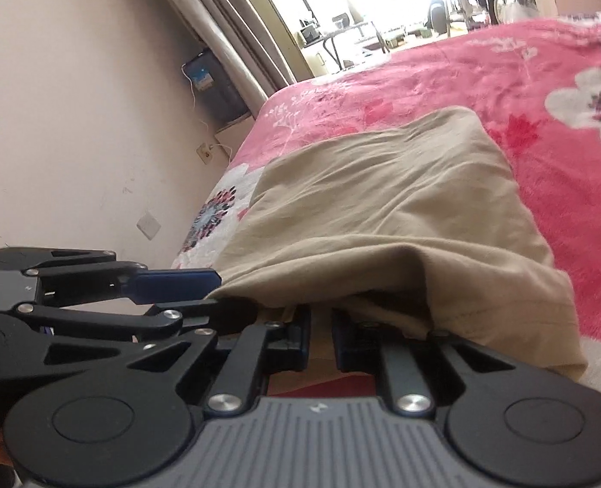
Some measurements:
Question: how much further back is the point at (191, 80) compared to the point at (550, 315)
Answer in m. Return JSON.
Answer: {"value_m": 1.24}

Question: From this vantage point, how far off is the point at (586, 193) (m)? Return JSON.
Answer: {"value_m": 0.17}

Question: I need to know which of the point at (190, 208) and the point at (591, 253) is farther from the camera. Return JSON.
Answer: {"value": "point at (190, 208)"}

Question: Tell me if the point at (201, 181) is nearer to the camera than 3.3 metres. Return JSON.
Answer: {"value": true}

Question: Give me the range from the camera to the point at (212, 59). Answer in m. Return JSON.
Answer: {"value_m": 1.27}

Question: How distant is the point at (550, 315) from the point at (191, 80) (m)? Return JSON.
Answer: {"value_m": 1.61}

